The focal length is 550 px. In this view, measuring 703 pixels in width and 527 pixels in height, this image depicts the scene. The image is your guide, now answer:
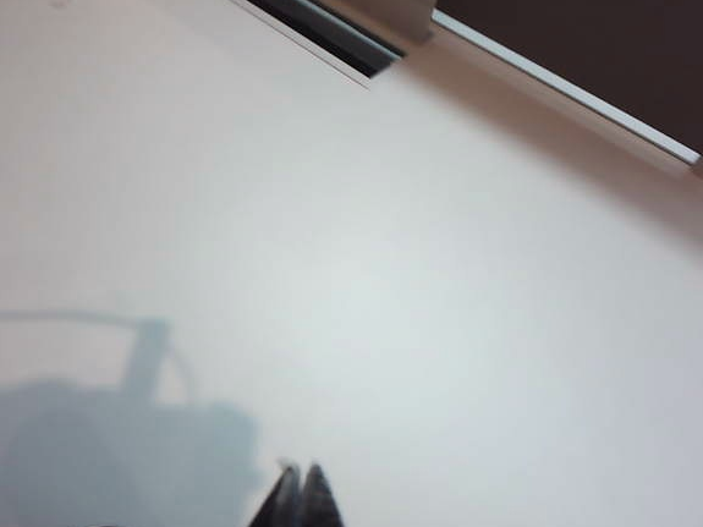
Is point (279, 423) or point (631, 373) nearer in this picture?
point (279, 423)

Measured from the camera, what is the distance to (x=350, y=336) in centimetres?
40.7

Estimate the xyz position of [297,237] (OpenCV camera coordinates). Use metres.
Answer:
(-0.044, -0.021, 0.456)

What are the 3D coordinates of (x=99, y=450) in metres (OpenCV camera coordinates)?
(-0.153, 0.114, 0.343)

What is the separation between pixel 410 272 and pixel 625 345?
17.4 cm

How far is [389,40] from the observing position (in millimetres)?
639

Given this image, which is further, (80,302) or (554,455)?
(80,302)

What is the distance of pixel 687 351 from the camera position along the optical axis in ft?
1.411

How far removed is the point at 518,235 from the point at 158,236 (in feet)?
0.990

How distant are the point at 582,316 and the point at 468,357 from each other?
106mm

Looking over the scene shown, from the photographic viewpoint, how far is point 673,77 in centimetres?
50.4

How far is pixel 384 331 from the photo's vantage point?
413mm

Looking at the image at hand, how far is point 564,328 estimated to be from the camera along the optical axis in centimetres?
43.1

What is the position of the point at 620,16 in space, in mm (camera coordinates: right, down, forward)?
(244, -224, 502)

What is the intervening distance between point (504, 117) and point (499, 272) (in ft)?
0.668

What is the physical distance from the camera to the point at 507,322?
16.91 inches

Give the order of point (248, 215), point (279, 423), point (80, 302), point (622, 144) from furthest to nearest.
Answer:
point (622, 144) > point (248, 215) > point (80, 302) > point (279, 423)

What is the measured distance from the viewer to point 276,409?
369 millimetres

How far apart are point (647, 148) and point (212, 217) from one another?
442 millimetres

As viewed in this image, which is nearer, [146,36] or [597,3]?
[597,3]

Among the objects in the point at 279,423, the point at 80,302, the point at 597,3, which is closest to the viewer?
the point at 279,423

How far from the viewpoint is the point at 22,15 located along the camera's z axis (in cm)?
59.6

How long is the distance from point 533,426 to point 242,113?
380mm
